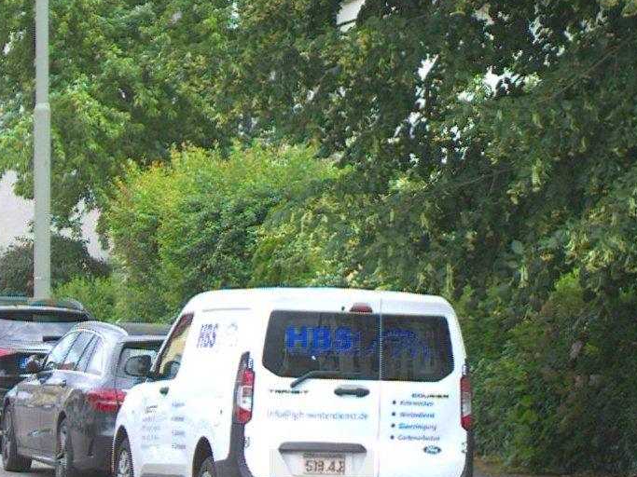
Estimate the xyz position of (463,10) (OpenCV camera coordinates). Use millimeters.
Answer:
(1052, -1645, 23411)

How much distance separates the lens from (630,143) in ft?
71.9

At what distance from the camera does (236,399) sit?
71.9 ft

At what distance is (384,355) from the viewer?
70.0 ft

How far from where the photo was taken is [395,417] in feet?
70.3

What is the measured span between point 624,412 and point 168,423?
4.85m

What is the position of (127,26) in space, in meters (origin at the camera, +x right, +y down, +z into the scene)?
(-3.42, -3.76, 57.11)

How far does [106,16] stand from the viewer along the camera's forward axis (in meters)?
56.5

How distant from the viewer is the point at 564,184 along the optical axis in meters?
21.4

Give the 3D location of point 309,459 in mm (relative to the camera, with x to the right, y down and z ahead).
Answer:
(-62, 1454, 21143)

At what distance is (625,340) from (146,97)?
3157cm

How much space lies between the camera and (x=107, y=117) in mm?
56079

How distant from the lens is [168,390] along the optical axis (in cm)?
2418

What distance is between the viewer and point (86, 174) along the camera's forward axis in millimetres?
55872
